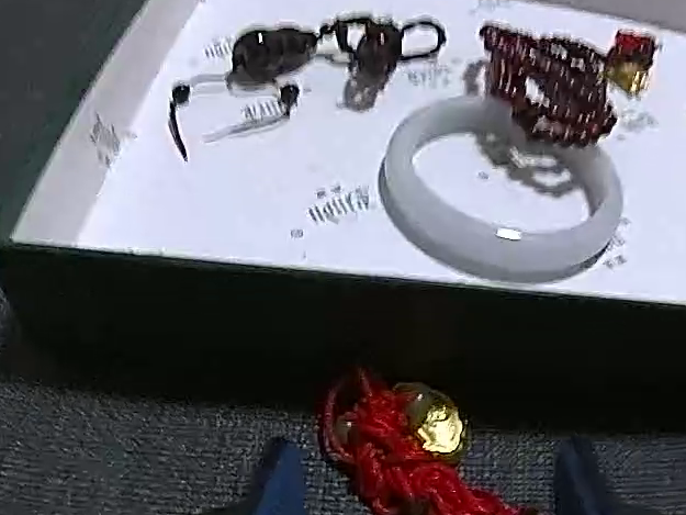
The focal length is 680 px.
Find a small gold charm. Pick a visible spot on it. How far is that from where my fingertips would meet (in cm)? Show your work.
Where the fingertips would meet: pixel (430, 466), depth ≈ 13.1 cm
Small gold charm: pixel (433, 414), depth ≈ 13.8 cm
Forward = object depth - fingertip depth = 13.8 - 13.1 = 0.7 cm
Right of the fingertips ≈ 0.1 cm
Down from the fingertips ≈ -0.9 cm
Distance = √(forward² + right² + down²) = √(0.7² + 0.1² + (-0.9)²) = 1.1 cm
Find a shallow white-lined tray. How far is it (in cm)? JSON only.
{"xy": [287, 196], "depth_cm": 17.8}
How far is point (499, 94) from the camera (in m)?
0.199
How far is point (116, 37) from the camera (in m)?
0.171
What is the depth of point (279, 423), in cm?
13.6
